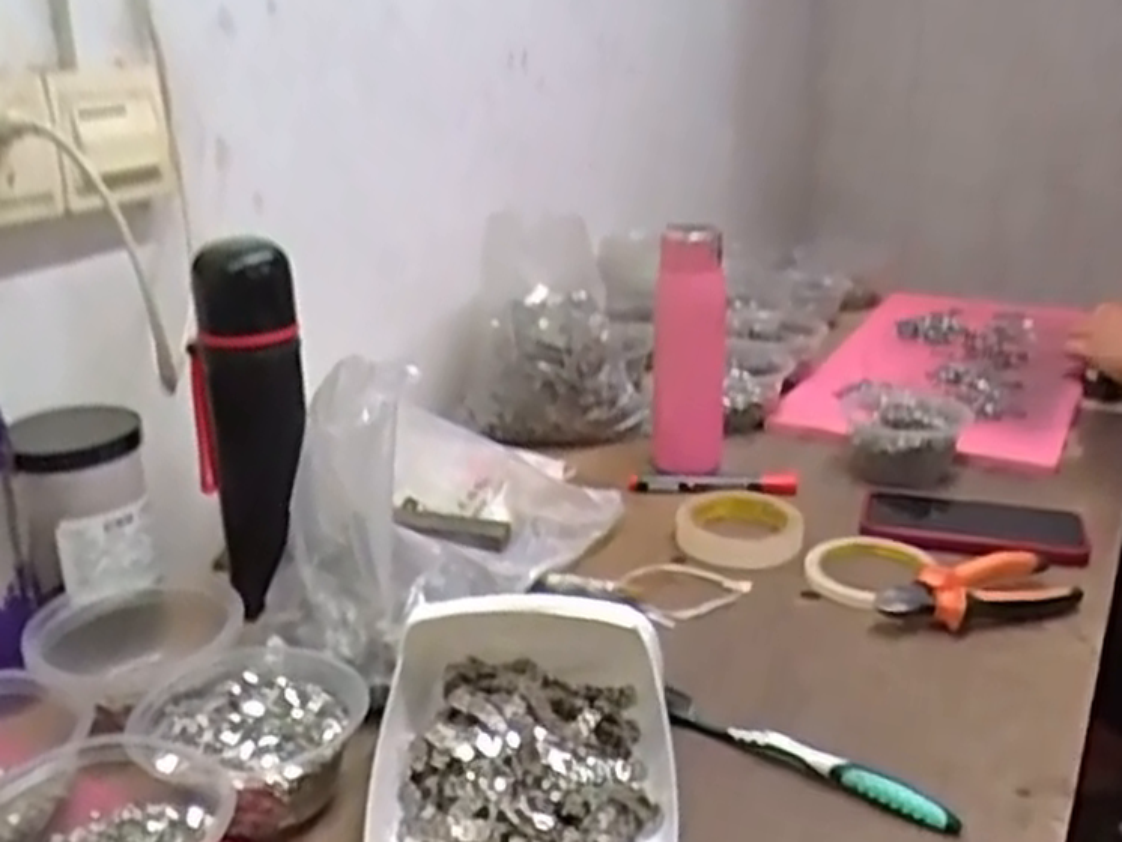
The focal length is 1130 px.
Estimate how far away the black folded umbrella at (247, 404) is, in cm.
75.6
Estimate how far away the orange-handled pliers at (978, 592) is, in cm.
77.3
